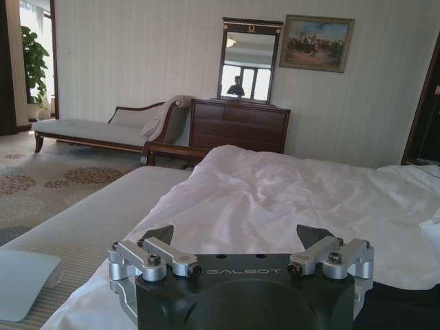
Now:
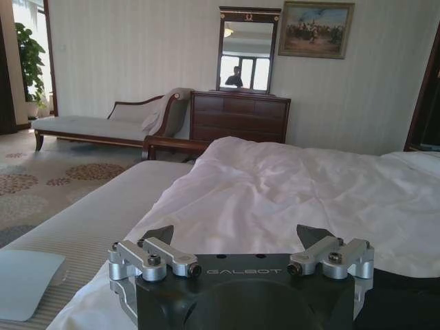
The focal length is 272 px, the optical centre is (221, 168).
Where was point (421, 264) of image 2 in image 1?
[412, 276]
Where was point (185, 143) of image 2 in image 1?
[184, 150]
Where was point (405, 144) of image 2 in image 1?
[403, 157]
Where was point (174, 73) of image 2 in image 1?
[176, 80]
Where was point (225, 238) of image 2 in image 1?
[221, 244]
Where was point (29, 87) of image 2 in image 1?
[31, 89]
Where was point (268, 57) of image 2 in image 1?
[269, 68]
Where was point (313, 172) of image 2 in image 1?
[309, 182]
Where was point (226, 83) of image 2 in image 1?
[227, 92]
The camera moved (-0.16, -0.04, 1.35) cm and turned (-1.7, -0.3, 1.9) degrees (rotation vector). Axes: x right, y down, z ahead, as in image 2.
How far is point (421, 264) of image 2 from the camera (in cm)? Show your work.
Same point in image 1: (412, 276)
Lens distortion: small
Corrected for the turn = (412, 276) rotated by (1.7, 0.3, -1.9) degrees = (415, 261)
Shift in x = 415 - 421 = -6 px, too small to triangulate
Depth by eye ≈ 56.5 cm
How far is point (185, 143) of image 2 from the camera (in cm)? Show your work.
Same point in image 1: (184, 150)
Lens distortion: small
Corrected for the turn = (184, 150) rotated by (1.7, 0.3, -1.9) degrees = (185, 143)
Shift in x = 185 - 185 = 0 px, too small to triangulate
Depth by eye ≈ 181.1 cm
